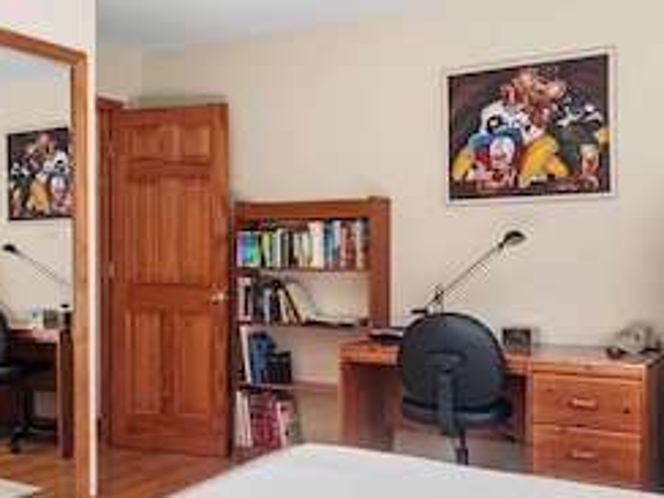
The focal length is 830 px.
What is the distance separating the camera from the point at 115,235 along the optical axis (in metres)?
4.85

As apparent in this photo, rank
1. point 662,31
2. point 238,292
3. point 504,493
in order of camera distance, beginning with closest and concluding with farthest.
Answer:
point 504,493 < point 662,31 < point 238,292

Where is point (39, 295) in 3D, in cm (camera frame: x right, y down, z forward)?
(-125, 20, 340)

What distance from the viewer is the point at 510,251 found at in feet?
13.8

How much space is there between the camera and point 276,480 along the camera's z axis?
6.97 feet

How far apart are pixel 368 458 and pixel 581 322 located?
78.3 inches

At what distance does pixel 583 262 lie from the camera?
13.4ft

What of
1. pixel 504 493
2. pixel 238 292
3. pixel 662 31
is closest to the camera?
pixel 504 493

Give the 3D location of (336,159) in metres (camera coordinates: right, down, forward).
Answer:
(0.00, -0.49, 4.65)

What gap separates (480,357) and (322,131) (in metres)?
1.76

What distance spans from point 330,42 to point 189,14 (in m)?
0.80

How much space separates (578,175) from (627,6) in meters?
0.78

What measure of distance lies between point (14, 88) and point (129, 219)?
1553 millimetres

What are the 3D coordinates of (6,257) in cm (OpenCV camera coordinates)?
(-134, 3, 327)

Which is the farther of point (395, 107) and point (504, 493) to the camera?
point (395, 107)

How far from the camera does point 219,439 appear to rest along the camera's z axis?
4571mm

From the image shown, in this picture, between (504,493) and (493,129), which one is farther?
(493,129)

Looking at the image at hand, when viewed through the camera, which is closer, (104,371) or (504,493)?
(504,493)

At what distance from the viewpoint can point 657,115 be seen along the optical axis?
13.0 ft

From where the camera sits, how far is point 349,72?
4.62 m

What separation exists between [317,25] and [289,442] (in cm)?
233

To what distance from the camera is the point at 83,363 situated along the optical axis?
361 cm

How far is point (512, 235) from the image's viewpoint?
13.5 ft
